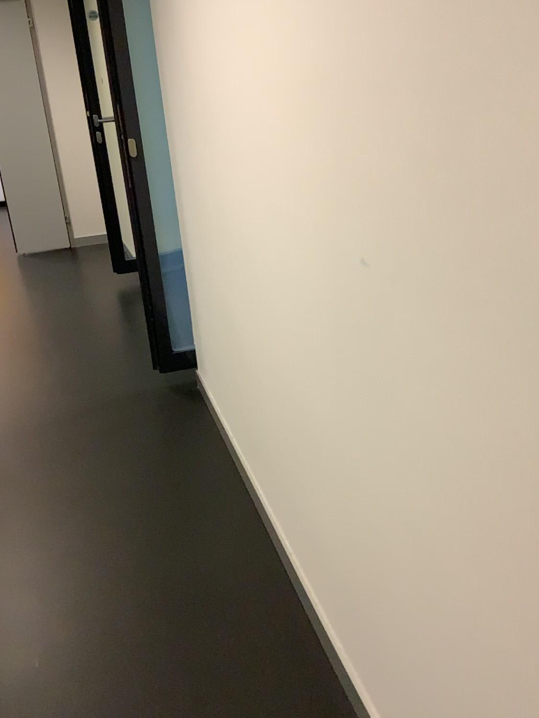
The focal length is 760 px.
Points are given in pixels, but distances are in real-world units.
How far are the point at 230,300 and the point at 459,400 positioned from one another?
4.63 ft

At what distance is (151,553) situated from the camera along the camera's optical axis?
2.31 m

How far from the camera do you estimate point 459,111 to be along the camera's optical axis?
2.87 feet

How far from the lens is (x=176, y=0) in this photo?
233cm

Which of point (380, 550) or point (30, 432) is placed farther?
point (30, 432)

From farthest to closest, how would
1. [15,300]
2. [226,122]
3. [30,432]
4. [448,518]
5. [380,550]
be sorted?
[15,300]
[30,432]
[226,122]
[380,550]
[448,518]

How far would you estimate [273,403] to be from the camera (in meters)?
2.03

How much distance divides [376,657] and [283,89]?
1.14 meters

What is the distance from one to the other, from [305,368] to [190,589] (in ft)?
2.71

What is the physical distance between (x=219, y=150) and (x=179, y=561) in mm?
1205

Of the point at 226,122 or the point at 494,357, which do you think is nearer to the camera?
the point at 494,357

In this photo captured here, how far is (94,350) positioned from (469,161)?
3.31 m

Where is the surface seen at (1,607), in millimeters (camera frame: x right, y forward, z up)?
(-750, 2149, -697)

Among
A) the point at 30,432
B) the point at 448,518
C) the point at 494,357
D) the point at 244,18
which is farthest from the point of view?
the point at 30,432

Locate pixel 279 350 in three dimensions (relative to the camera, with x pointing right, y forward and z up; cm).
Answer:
(3, 187, 2)

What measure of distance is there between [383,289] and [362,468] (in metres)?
0.40

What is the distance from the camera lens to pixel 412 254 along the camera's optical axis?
3.49ft

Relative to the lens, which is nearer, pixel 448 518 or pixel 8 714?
pixel 448 518

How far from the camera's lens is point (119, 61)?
2.96m

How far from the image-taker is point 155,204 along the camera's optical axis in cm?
317

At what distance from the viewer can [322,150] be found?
4.39 feet

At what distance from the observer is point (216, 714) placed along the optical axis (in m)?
1.73

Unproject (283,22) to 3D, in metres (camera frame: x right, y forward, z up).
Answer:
(0.03, 1.41, 0.63)
